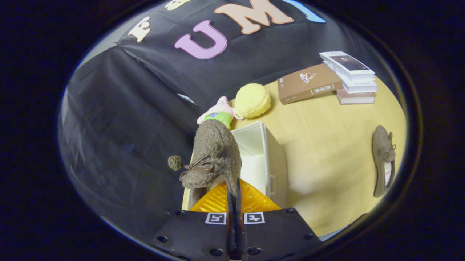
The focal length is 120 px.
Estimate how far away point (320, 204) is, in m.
0.199
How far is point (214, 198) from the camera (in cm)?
9.7
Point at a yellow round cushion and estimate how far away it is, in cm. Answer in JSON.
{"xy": [252, 104], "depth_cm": 44.7}
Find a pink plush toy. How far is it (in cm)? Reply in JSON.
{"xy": [222, 112], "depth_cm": 54.0}
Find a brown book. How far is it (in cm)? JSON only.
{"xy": [314, 81], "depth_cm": 34.4}
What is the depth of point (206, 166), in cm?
11.9
